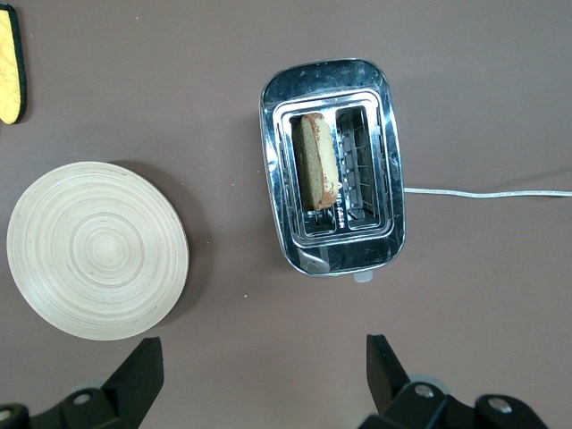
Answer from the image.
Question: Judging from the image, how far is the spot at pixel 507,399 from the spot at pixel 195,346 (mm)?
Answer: 601 millimeters.

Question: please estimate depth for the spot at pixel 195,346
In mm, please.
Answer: 620 millimeters.

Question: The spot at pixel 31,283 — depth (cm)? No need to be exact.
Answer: 58 centimeters.

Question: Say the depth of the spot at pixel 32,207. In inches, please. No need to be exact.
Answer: 22 inches.

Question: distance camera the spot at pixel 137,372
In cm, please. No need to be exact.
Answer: 12 centimeters.

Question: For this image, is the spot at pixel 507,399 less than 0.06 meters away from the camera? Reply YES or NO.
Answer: NO.

